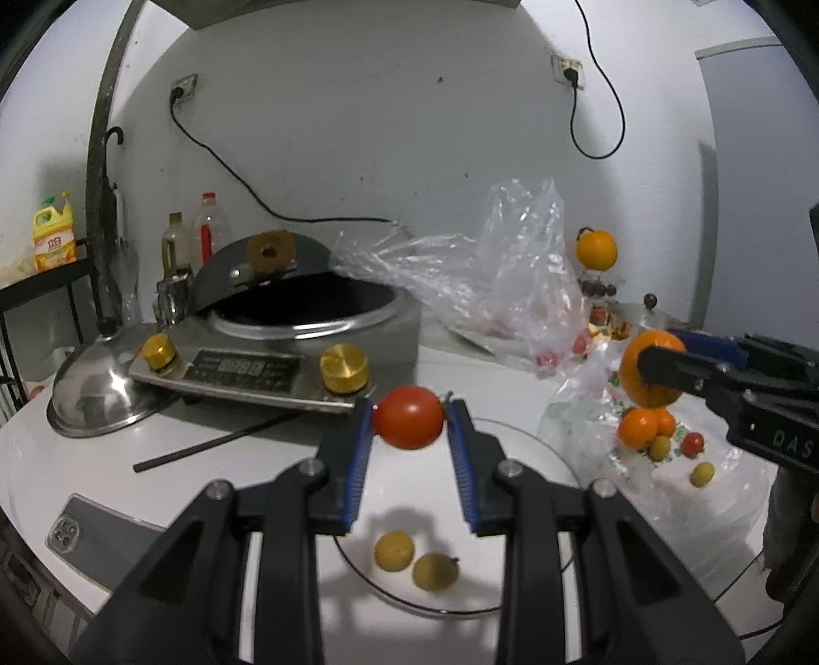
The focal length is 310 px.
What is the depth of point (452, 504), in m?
0.21
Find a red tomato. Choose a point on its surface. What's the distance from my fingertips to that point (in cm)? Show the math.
Where the fingertips would meet: at (406, 411), depth: about 13.1 cm
Red tomato: at (408, 419), depth: about 11.0 cm
Ahead = object depth - fingertip depth = 11.0 - 13.1 = -2.1 cm
Right of the fingertips: about 0.1 cm
Down from the fingertips: about -0.3 cm
Total distance = sqrt(ahead^2 + right^2 + down^2) = sqrt((-2.1)^2 + 0.1^2 + (-0.3)^2) = 2.1 cm
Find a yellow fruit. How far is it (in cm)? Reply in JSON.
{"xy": [595, 248], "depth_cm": 55.5}
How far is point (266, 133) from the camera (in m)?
0.56
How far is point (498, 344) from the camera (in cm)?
43.7
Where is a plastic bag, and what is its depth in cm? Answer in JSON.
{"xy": [507, 289], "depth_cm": 39.6}
